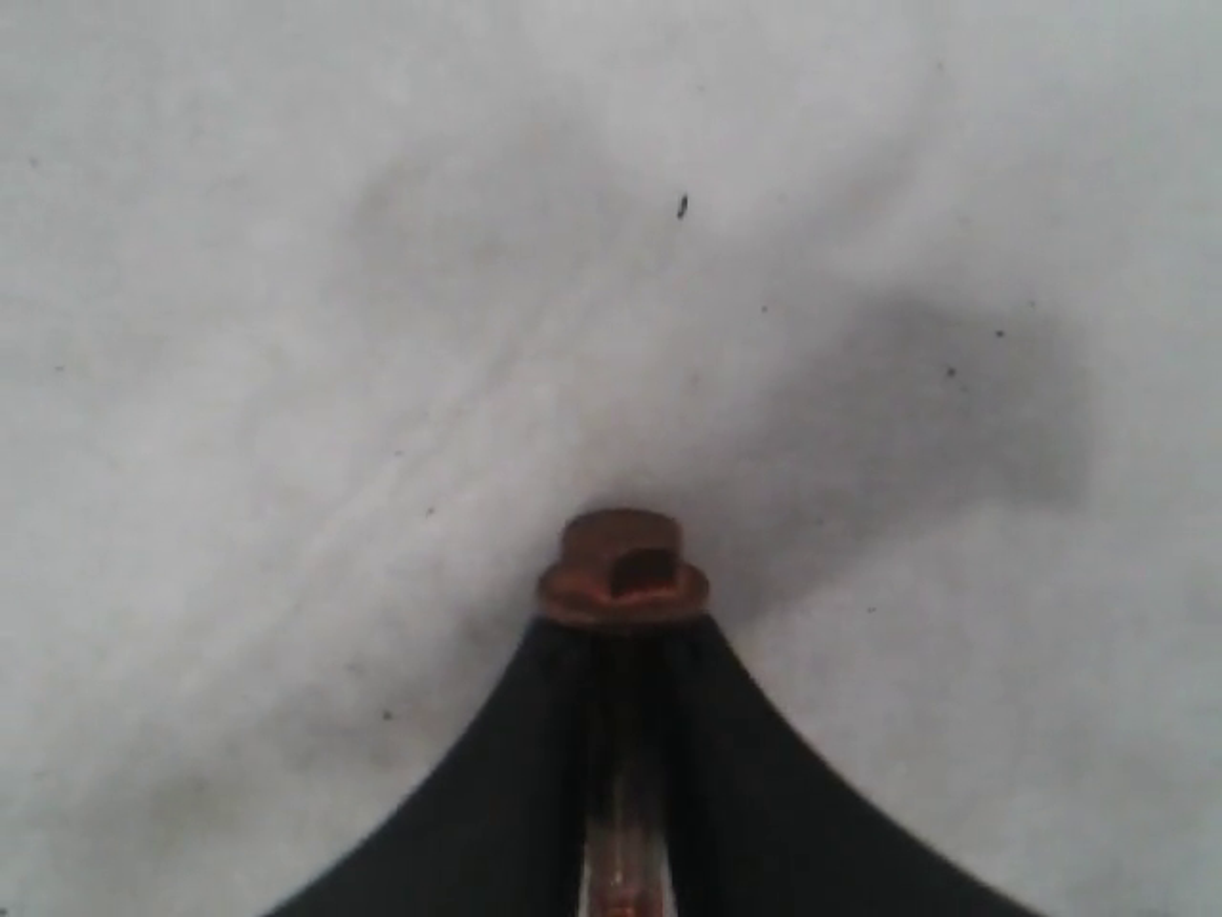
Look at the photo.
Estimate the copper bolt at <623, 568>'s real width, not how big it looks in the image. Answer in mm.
18 mm
